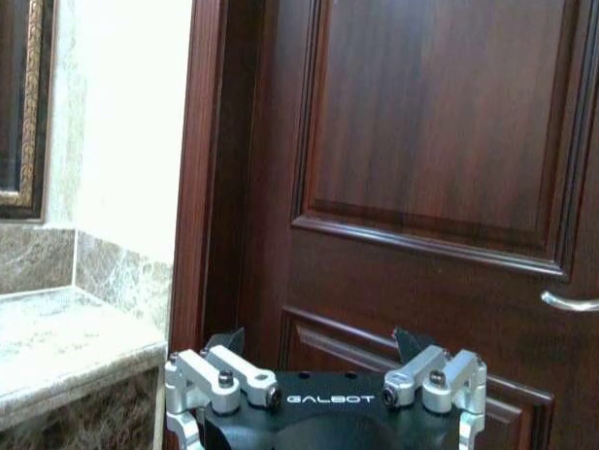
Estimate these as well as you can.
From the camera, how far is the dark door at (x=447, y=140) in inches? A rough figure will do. It's 20 in away.
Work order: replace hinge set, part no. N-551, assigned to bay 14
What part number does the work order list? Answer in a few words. N-551
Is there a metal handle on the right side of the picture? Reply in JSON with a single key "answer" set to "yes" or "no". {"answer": "yes"}
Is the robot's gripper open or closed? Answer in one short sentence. The gripper is open.
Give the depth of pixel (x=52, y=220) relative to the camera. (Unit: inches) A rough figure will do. Estimated at 31 in.
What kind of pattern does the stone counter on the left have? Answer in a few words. A veined, marble-like pattern
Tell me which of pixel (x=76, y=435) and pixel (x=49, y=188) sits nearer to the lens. Closer: pixel (x=76, y=435)
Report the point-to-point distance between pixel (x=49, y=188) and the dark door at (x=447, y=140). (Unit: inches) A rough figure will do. My estimate is 35 in.
